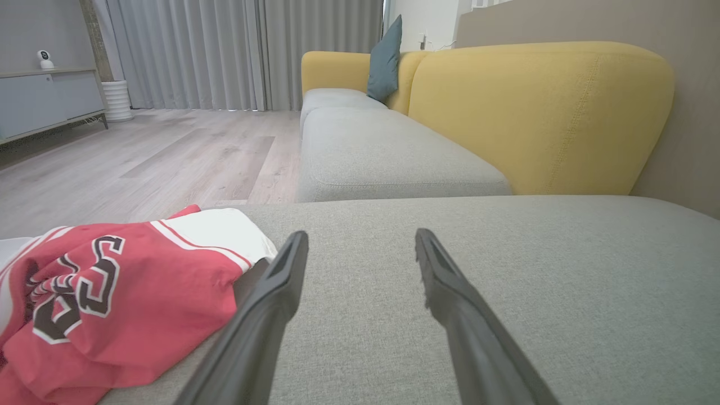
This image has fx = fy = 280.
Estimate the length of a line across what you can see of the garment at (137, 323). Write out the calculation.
True size ≈ 12.3 cm
Edge pixels: (122, 224), (147, 383)
Size in pixels = √((147 − 122)² + (383 − 224)²) = 161 px
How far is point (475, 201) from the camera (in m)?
0.496
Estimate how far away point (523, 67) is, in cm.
75.6
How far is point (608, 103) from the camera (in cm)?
59.0
